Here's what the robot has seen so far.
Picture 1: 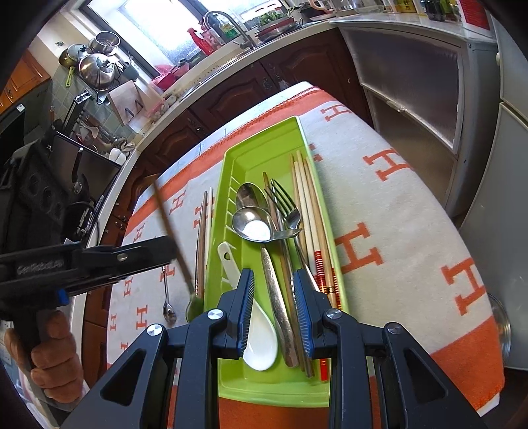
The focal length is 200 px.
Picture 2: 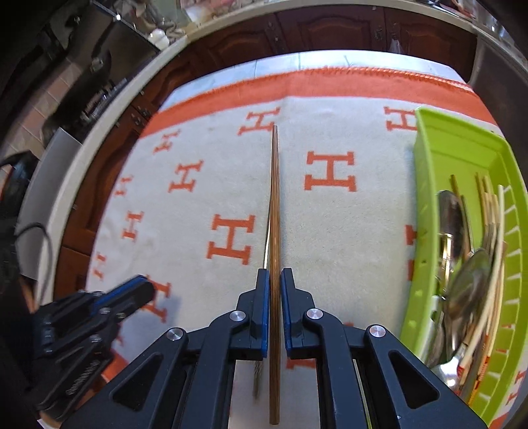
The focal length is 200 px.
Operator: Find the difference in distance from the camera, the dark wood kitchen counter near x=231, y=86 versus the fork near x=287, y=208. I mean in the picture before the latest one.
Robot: Around 47.3 centimeters
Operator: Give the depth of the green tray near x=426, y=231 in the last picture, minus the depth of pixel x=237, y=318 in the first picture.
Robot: 2.9 centimeters
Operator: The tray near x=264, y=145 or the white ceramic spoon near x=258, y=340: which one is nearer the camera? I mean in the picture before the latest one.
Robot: The white ceramic spoon
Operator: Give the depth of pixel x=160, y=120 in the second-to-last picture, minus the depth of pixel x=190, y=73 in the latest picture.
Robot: 23.3 centimeters
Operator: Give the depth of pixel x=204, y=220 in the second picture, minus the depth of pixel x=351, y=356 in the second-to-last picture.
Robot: 14.3 centimeters
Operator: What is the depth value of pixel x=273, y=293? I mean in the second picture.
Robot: Around 12.1 centimeters
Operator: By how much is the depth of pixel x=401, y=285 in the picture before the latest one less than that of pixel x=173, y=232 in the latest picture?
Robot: 7.7 centimeters
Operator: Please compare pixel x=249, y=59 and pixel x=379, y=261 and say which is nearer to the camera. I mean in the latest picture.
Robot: Pixel x=379, y=261
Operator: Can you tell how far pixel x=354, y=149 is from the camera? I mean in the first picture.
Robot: Around 22.2 centimeters
